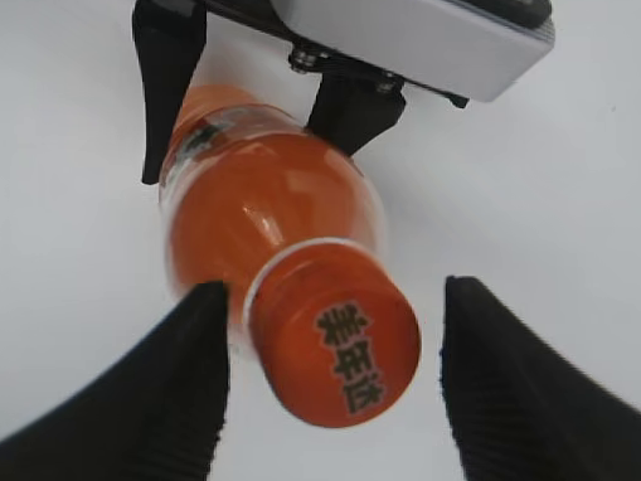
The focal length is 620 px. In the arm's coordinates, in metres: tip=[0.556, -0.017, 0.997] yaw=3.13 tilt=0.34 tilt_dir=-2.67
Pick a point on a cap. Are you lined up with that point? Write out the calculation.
Cap: pixel (338, 345)
Spot straight below the gripper: (340, 329)
Gap right in the picture: about -0.004 m
Gap up in the picture: about 0.002 m
Picture right, in the arm's axes = (cos(yaw), sin(yaw)) = (cos(3.13), sin(3.13)) = (-1.000, 0.012)
Picture up, in the arm's axes = (-sin(yaw), cos(yaw)) = (-0.012, -1.000)
Move = gap right * picture right + gap up * picture up = -0.004 * (-1.000, 0.012) + 0.002 * (-0.012, -1.000) = (0.004, -0.002) m
Goal = tip + move = (0.556, -0.017) + (0.004, -0.002) = (0.560, -0.019) m
Distance to move = sqrt(0.004^2 + (-0.002)^2) = 0.004 m
Lined up (within 0.02 m)? 0.004 < 0.02, so yes
